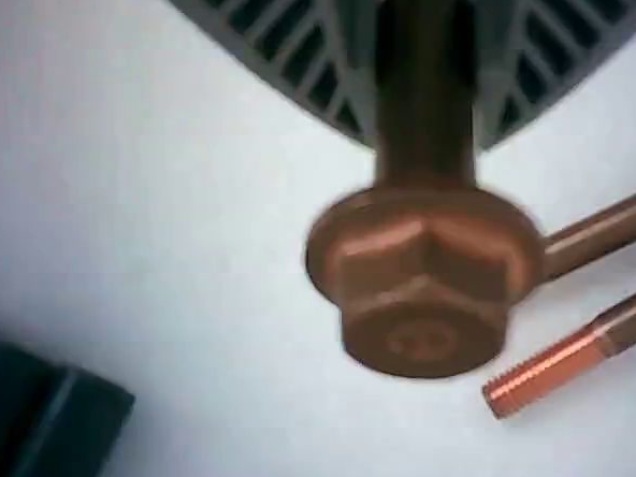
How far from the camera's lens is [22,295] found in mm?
280

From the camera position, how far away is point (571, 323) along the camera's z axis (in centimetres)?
28.1

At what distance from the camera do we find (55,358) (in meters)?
0.283

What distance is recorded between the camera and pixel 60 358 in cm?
28.3

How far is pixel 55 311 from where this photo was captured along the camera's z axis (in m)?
0.281

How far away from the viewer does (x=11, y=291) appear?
0.279 meters

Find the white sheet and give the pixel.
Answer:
(131, 194)

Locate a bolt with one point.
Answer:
(420, 292)
